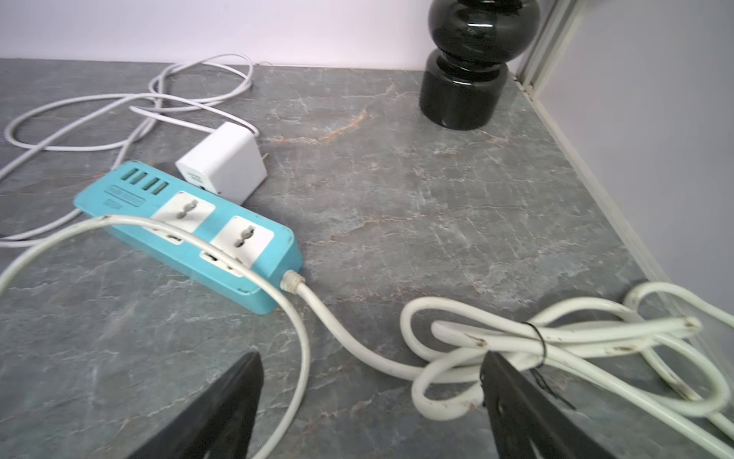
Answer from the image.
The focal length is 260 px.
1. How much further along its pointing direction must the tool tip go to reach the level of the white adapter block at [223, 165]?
12.5 cm
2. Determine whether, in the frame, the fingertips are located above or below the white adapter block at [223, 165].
Below
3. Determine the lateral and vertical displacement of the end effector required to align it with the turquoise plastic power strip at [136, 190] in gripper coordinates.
17.2 cm left; 2.4 cm up
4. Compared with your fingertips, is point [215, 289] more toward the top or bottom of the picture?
Top
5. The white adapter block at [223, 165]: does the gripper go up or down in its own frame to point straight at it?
Up
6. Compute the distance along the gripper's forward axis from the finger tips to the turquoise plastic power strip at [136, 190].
11.5 cm
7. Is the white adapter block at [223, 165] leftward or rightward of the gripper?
Left
